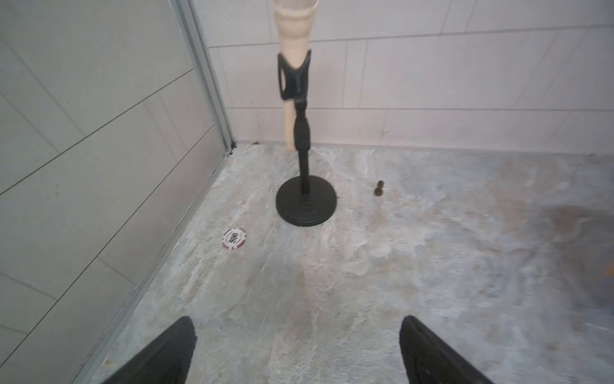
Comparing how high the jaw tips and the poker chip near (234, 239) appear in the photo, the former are lower.
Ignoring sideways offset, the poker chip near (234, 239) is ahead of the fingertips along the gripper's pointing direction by 23.5 centimetres.
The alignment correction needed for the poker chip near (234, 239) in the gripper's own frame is 10.7 centimetres left and 12.9 centimetres down.
